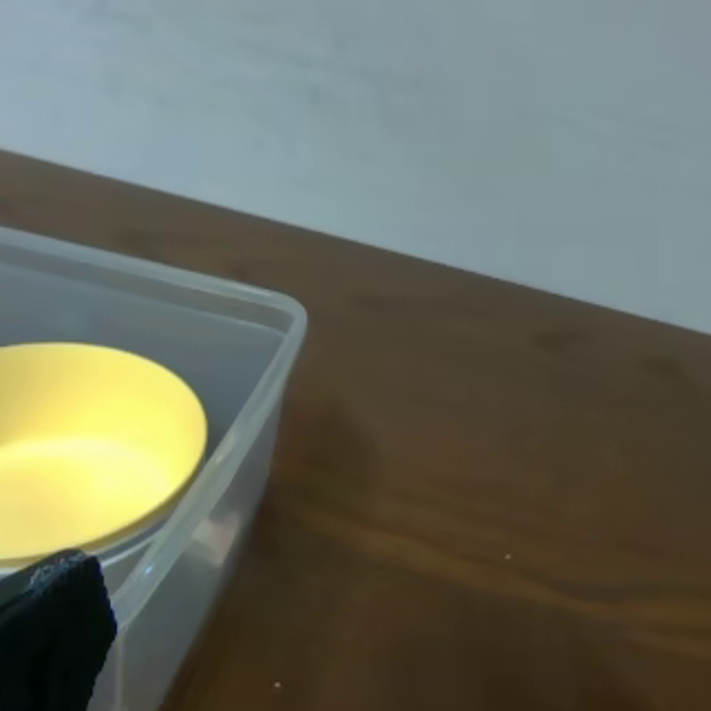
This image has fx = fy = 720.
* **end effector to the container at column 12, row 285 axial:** 22.6 centimetres
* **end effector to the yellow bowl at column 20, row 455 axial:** 17.0 centimetres
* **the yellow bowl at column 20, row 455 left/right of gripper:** left
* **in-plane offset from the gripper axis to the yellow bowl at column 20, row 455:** 16.9 centimetres to the left, then 8.3 centimetres down
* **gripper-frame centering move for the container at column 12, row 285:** 19.1 centimetres to the left, then 3.1 centimetres down
